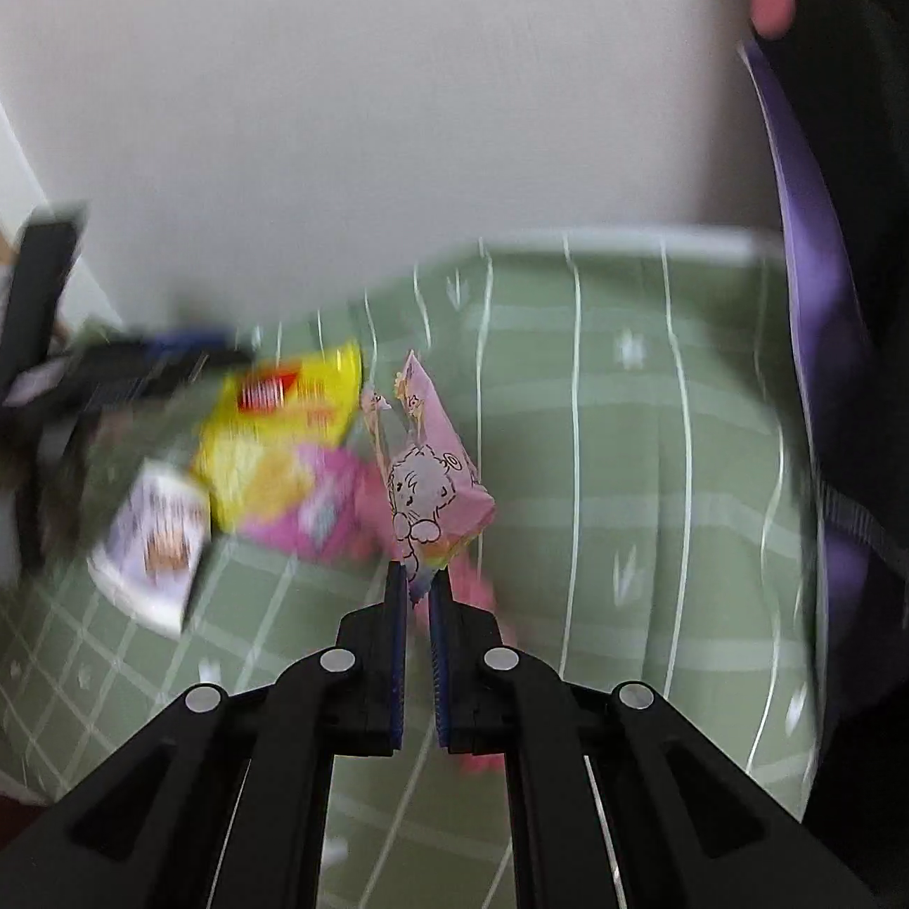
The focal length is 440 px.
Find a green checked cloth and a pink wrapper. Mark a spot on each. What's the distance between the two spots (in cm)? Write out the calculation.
Green checked cloth: at (619, 387), depth ≈ 16.1 cm
Pink wrapper: at (439, 500), depth ≈ 12.3 cm
Gap in the image plane ≈ 8.7 cm
Depth gap = 16.1 − 12.3 = 3.8 cm
Distance = √(gap in the image plane² + depth gap²) = √(8.7² + 3.8²) = 9.5 cm
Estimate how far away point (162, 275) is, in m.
0.320
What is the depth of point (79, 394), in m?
0.142
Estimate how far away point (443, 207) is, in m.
0.215
